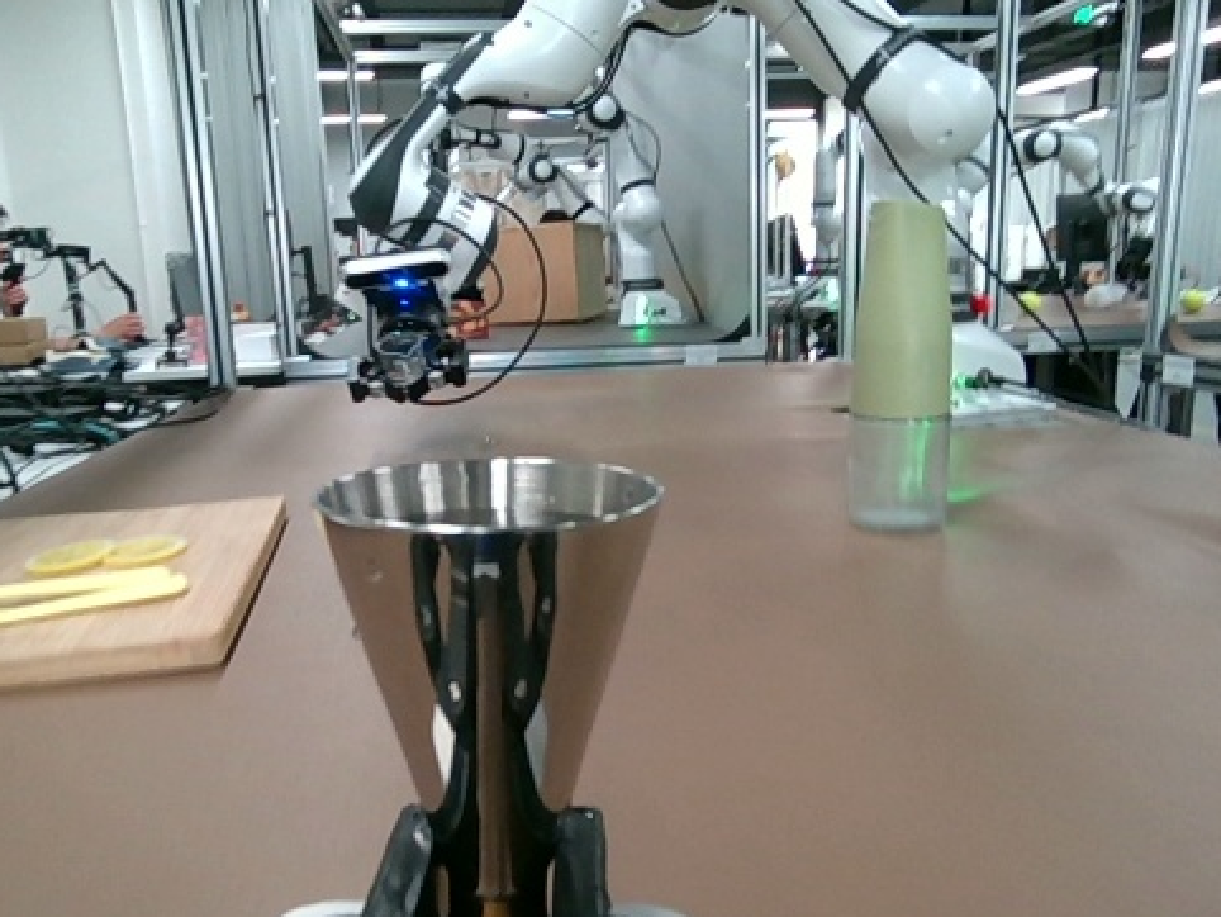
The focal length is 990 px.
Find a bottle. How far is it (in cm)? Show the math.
Pixel: (903, 312)
Endpoints: (896, 531), (905, 202)
Apparent span = √((905 − 896)² + (531 − 202)²) = 329 px
Physical span ≈ 23.1 cm
Distance = focal length × physical span / apparent span = 990 × 23.1 / 329 = 69.5 cm
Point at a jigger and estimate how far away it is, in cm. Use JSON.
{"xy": [487, 571], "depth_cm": 11.2}
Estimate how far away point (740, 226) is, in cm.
255.4
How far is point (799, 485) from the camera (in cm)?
87.8
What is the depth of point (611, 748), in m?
0.41
